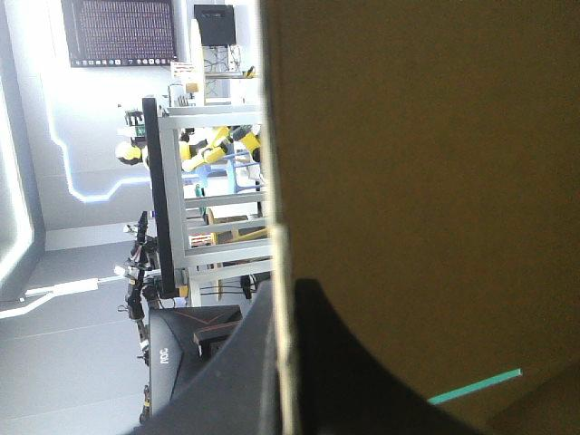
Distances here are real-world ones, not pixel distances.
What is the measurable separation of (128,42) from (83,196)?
65.23 inches

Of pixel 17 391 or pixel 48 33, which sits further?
pixel 48 33

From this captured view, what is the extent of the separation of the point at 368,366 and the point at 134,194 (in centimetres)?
508.7

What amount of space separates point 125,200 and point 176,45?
174.2 centimetres

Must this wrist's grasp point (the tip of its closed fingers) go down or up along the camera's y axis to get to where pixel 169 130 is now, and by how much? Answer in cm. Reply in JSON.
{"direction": "up", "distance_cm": 23.1}

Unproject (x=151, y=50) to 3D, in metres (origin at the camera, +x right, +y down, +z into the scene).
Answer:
(-1.396, -1.506, 4.681)

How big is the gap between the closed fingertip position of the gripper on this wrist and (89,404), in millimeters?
3096

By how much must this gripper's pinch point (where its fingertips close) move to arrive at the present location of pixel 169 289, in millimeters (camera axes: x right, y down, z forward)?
(-386, 281, 1364)

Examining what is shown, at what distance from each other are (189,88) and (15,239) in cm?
217.9

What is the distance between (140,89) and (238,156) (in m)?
1.66

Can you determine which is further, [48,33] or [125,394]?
[48,33]

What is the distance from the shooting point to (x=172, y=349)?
1501mm

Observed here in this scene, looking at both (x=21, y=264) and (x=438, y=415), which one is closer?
(x=438, y=415)

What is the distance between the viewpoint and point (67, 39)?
4.39 meters

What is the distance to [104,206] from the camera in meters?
4.81

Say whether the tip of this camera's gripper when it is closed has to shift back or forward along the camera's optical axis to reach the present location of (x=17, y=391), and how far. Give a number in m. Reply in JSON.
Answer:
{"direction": "forward", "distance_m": 2.654}

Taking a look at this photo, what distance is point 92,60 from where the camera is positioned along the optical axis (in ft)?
14.82

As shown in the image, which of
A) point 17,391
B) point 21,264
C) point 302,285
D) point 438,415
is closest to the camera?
point 438,415

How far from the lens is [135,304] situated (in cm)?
174.3

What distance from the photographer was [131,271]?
5.890ft

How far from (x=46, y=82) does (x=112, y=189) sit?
121.2 centimetres

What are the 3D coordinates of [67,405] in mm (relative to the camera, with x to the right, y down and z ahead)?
(-1303, 1256, 2698)

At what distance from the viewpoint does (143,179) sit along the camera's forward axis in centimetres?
487.4

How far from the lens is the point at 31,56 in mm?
4332

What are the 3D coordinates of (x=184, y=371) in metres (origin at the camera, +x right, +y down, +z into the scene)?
(-0.329, 0.568, 1.455)

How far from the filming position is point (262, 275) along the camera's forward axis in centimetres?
228.3

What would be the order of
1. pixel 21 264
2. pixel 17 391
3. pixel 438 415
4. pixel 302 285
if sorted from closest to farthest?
pixel 438 415 < pixel 302 285 < pixel 17 391 < pixel 21 264
